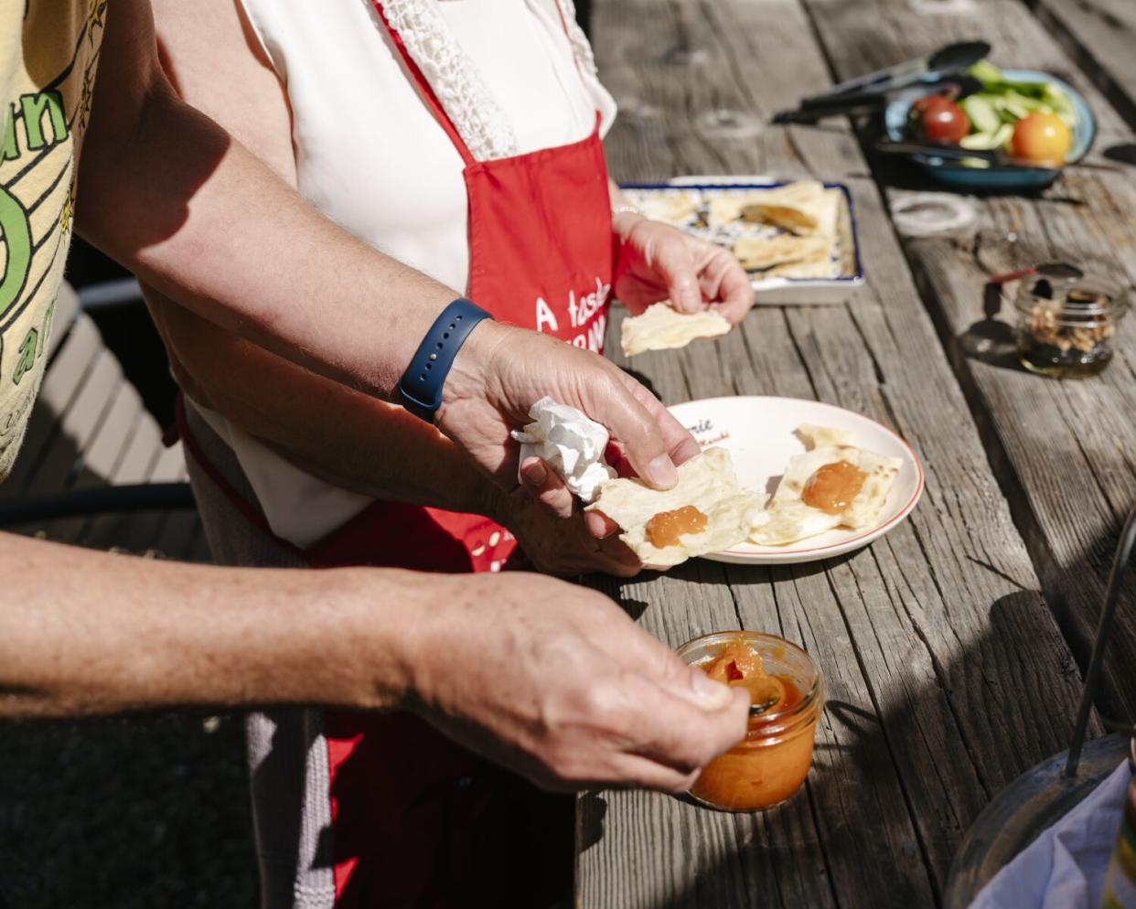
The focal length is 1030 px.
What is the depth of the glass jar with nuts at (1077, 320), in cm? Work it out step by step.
Endpoints: (1014, 304), (1128, 304)
Real size ≈ 22.8 cm
Apparent size = 1128 - 1014 = 114 px
Distance = focal length × real size / apparent size = 1030 × 22.8 / 114 = 206.0 cm
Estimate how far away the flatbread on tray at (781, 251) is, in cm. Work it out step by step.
Endpoints: (735, 257), (831, 246)
Real size ≈ 23.2 cm
Apparent size = √((831 - 735)² + (257 - 246)²) = 97 px
Distance = focal length × real size / apparent size = 1030 × 23.2 / 97 = 246.4 cm
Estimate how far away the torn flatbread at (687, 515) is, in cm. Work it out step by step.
Endpoints: (621, 541), (764, 496)
Real size ≈ 21.7 cm
Apparent size = √((764 - 621)² + (541 - 496)²) = 150 px
Distance = focal length × real size / apparent size = 1030 × 21.7 / 150 = 149.0 cm
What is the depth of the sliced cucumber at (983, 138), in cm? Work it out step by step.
Endpoints: (960, 146), (1014, 130)
Real size ≈ 16.7 cm
Apparent size = √((1014 - 960)² + (146 - 130)²) = 56 px
Distance = focal length × real size / apparent size = 1030 × 16.7 / 56 = 307.2 cm
